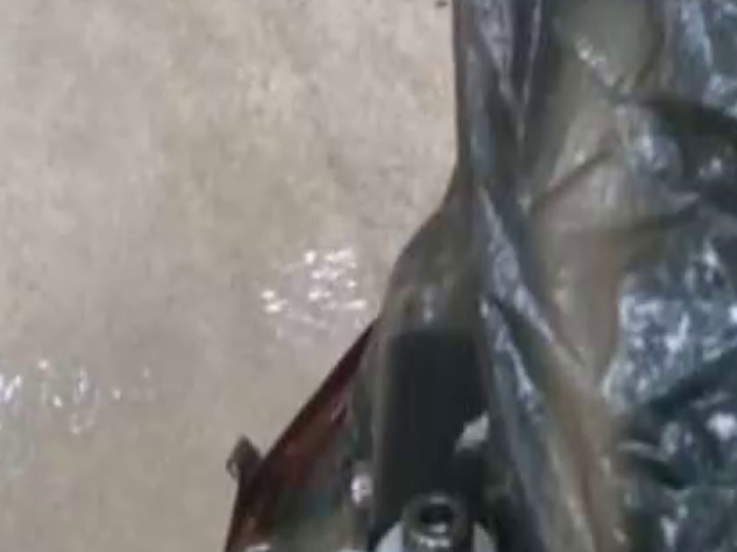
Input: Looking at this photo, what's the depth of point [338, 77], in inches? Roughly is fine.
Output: 24 in
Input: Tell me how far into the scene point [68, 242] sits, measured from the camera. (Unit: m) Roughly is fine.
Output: 0.49 m
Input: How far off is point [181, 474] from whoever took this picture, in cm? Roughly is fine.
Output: 46 cm
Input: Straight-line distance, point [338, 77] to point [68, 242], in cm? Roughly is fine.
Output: 20 cm
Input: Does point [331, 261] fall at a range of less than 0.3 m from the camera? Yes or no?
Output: no
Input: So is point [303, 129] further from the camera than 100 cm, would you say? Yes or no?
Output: no
